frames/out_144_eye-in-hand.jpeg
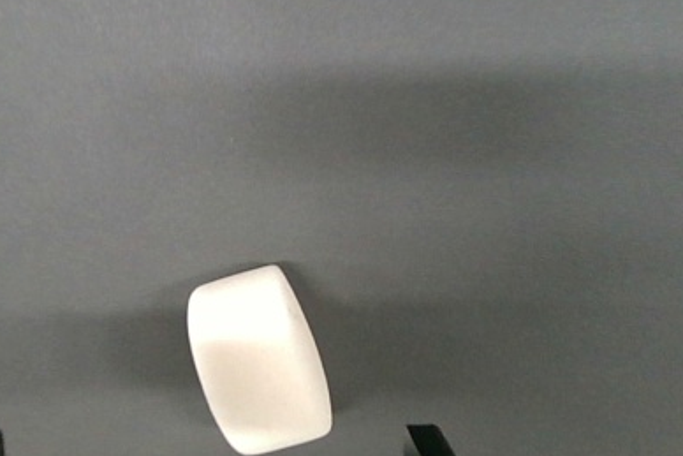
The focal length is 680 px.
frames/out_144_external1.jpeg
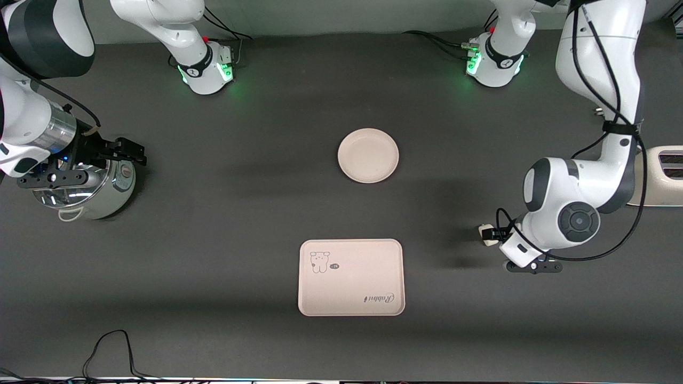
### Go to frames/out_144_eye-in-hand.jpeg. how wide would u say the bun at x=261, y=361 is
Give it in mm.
42 mm

